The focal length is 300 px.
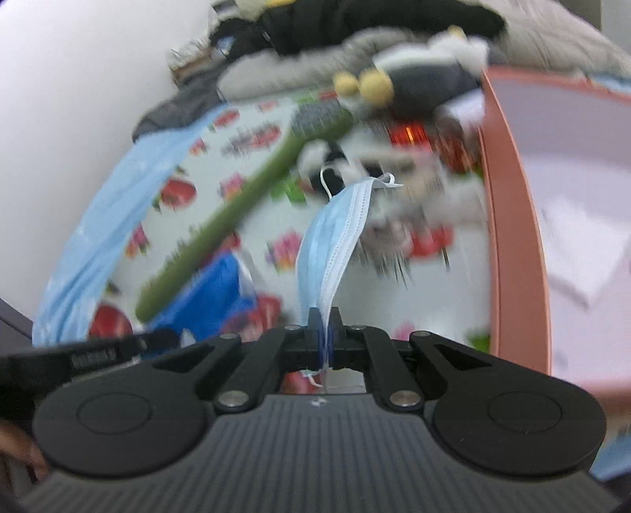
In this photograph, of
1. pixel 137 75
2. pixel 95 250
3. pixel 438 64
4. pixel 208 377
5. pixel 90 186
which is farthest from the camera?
pixel 137 75

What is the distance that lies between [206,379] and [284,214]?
0.319 m

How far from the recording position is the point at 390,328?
0.247 m

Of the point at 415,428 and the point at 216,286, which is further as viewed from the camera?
the point at 216,286

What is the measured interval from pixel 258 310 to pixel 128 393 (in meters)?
0.187

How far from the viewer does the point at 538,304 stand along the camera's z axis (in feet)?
0.366

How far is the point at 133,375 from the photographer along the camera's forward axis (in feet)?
0.201

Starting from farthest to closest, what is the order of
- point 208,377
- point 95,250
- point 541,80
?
point 95,250 → point 541,80 → point 208,377

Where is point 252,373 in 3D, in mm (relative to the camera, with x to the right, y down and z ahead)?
(-18, 35, 72)

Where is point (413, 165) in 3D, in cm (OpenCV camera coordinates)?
(11.4, -9.7, 33.5)

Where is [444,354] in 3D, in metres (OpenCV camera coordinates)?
(0.041, 0.036, 0.086)

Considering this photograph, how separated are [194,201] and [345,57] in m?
0.443

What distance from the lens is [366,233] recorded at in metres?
0.321

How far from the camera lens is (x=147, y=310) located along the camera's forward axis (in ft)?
1.028

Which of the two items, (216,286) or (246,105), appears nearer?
(216,286)

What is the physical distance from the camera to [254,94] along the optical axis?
650 mm

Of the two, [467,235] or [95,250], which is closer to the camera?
[467,235]

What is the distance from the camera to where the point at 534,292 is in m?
0.121

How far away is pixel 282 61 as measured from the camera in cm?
64.9

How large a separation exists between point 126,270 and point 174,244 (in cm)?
8.8

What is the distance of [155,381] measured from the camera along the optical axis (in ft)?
0.200

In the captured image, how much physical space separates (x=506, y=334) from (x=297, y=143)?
1.225 feet

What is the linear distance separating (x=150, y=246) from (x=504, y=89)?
1.710 ft
